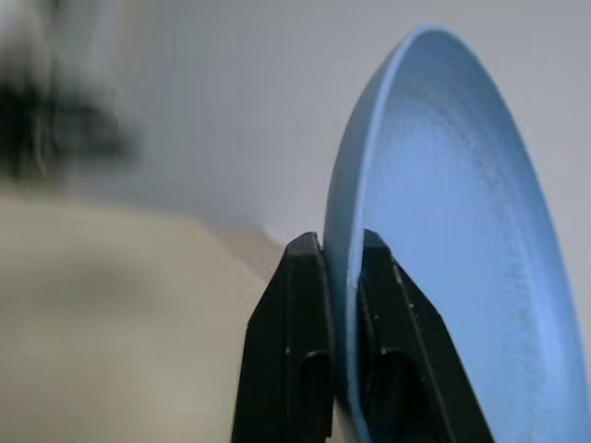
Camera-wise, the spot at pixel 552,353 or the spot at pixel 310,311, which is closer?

That would be the spot at pixel 310,311.

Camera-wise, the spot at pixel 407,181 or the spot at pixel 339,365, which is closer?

That would be the spot at pixel 339,365.

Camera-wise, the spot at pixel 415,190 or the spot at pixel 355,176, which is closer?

That would be the spot at pixel 355,176.

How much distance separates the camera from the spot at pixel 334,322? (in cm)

About 6.8cm.

